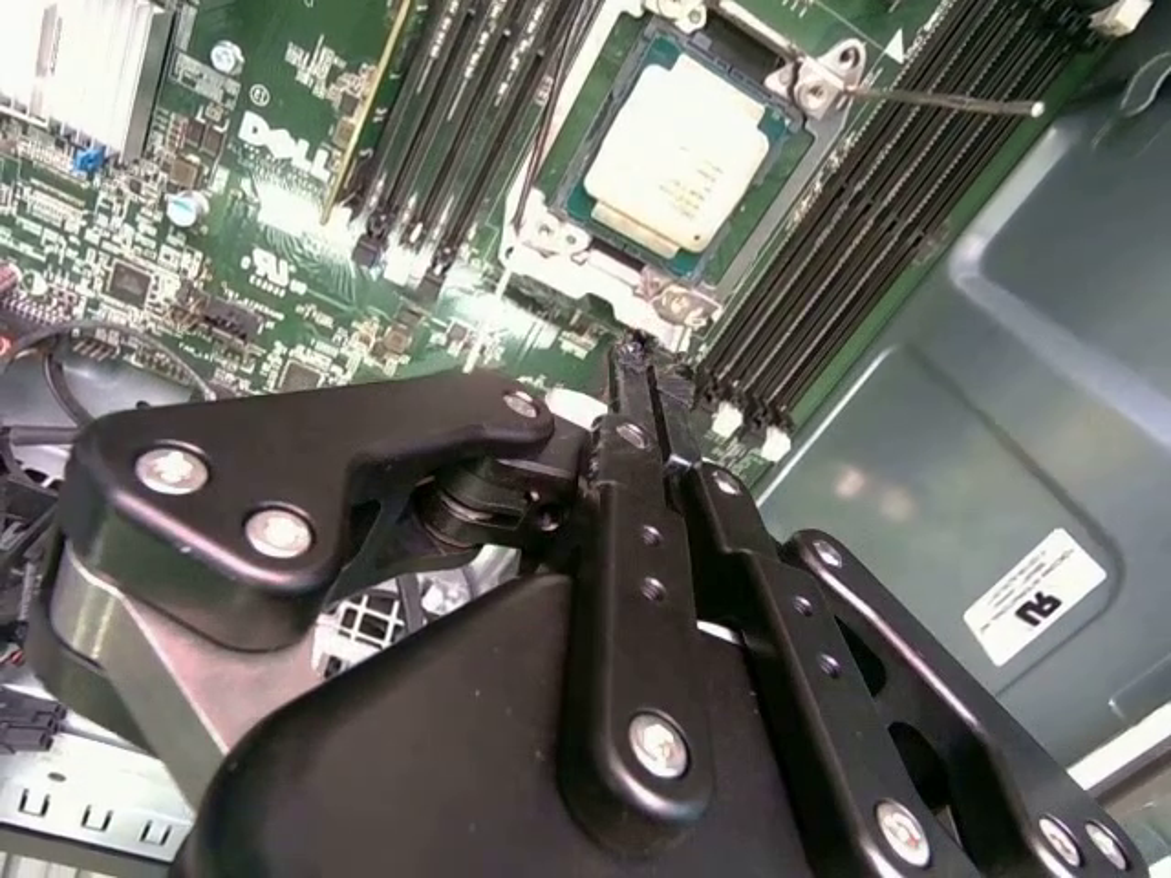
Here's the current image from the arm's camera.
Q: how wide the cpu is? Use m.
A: Best guess: 0.043 meters.
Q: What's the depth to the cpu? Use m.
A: 0.203 meters or so.
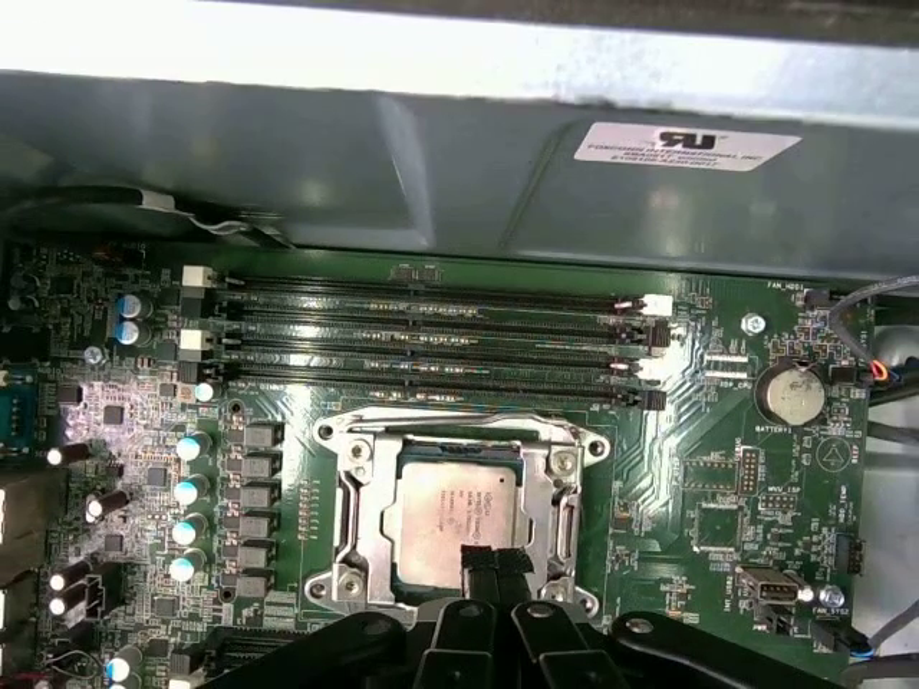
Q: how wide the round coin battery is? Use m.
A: Best guess: 0.023 meters.
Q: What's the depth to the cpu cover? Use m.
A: 0.192 meters or so.
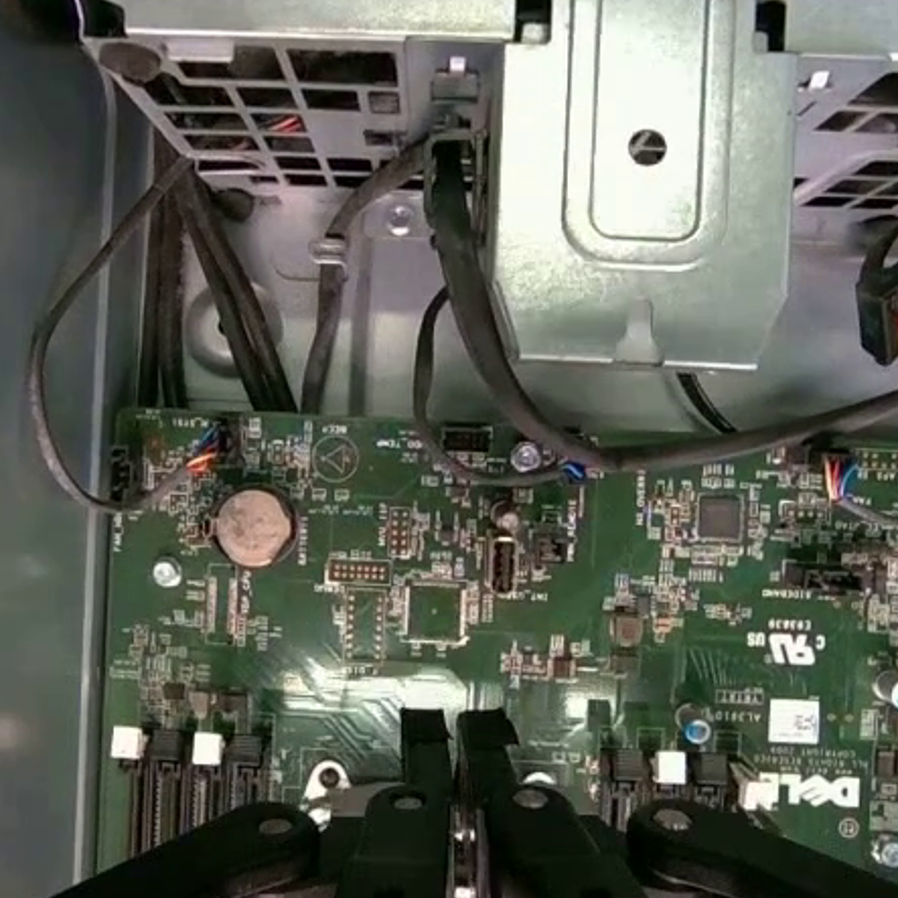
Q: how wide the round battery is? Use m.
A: Best guess: 0.022 meters.
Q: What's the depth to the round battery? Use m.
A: 0.208 meters or so.
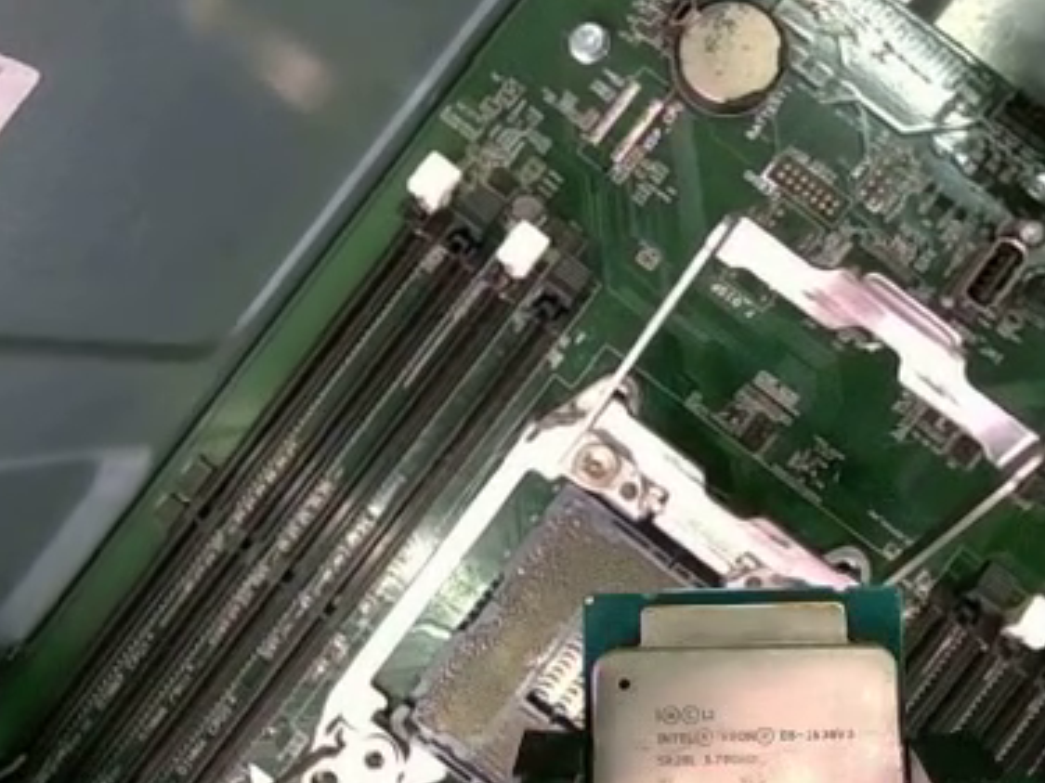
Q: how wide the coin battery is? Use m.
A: Best guess: 0.022 meters.
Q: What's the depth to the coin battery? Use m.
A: 0.211 meters or so.
